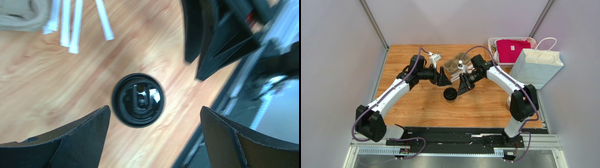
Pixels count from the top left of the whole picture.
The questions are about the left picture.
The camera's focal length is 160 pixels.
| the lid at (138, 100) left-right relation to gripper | Left. |
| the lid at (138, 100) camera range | 10 inches. |
